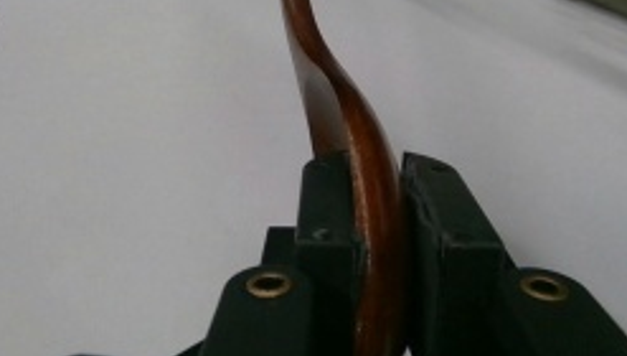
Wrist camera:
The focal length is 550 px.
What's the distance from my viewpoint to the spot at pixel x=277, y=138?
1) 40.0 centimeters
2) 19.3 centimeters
2)
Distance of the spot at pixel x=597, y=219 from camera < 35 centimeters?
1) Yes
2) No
1)
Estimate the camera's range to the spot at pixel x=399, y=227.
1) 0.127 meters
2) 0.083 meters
2)
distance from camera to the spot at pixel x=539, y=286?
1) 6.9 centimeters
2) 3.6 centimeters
1)
